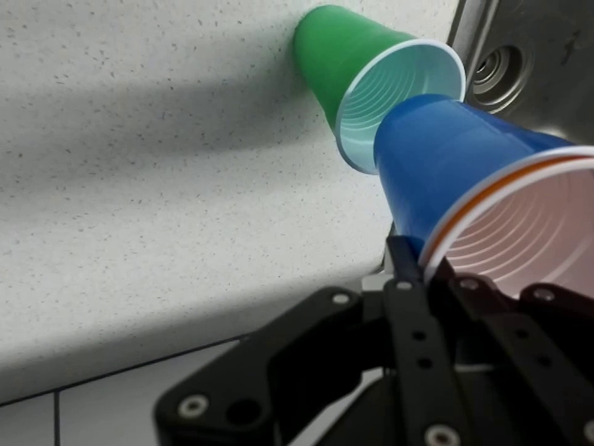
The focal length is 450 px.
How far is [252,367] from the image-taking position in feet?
0.318

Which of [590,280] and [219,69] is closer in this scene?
[590,280]

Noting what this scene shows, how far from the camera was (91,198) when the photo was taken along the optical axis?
387mm

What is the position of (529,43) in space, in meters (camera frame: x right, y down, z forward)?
(0.236, -0.183, 0.447)

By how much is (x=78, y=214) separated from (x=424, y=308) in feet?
1.165

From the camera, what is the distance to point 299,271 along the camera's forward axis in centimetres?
54.9

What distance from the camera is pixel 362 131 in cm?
28.3

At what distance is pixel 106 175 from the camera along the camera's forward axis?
1.237ft

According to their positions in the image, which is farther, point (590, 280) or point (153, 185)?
point (153, 185)

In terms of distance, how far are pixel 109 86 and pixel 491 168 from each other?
0.280 metres

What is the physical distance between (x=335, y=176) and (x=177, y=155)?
15.7 centimetres

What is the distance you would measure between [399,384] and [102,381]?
1.838ft

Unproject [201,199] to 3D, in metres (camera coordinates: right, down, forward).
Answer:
(-0.088, -0.022, 0.426)

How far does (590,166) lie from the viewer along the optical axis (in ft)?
0.424

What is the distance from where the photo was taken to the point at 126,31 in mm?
306

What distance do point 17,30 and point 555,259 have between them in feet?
1.067

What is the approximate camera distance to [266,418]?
3.44 inches

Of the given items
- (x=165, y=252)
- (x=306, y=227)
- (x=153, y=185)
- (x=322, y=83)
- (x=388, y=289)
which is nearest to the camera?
(x=388, y=289)

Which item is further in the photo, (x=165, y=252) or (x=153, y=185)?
(x=165, y=252)

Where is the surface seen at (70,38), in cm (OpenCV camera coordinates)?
(-14.3, -11.7, 29.9)

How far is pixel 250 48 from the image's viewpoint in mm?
340

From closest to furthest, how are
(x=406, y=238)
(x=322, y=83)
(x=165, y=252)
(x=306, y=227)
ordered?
1. (x=406, y=238)
2. (x=322, y=83)
3. (x=165, y=252)
4. (x=306, y=227)

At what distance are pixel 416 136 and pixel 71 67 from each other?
0.244 m
